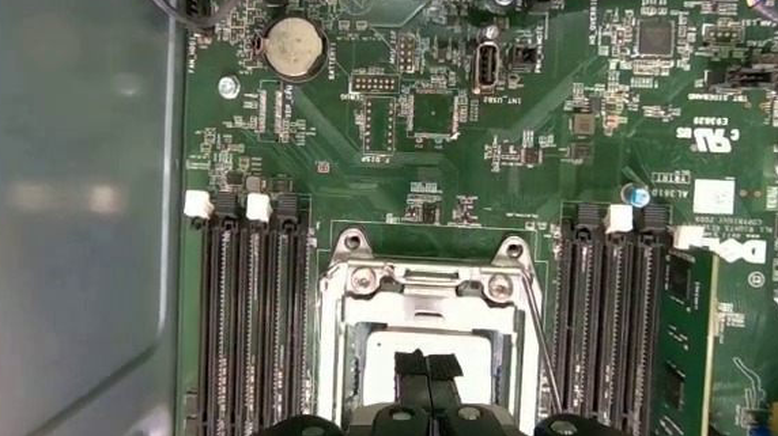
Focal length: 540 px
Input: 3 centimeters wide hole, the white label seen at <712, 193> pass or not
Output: yes
